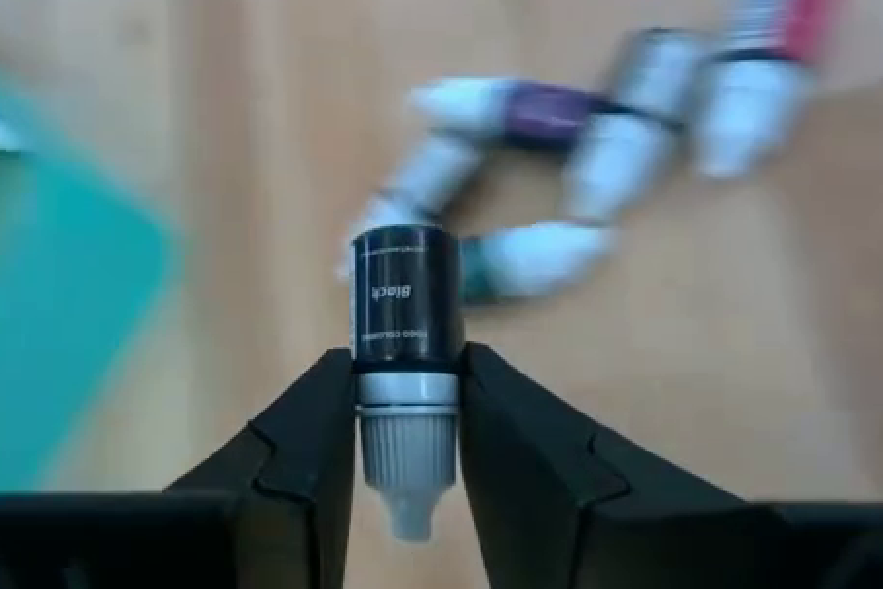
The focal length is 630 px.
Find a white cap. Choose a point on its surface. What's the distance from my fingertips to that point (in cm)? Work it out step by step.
Where the fingertips would meet: at (411, 379), depth ≈ 11.0 cm
White cap: at (459, 104), depth ≈ 17.1 cm
Ahead = object depth - fingertip depth = 17.1 - 11.0 = 6.1 cm
Right of the fingertips ≈ 1.9 cm
Down from the fingertips ≈ -6.4 cm
Total distance = sqrt(ahead^2 + right^2 + down^2) = sqrt(6.1^2 + 1.9^2 + (-6.4)^2) = 9.0 cm
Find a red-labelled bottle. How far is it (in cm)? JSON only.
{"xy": [784, 10], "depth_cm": 13.9}
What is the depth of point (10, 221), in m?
0.27
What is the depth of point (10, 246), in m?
0.26
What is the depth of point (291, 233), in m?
0.20
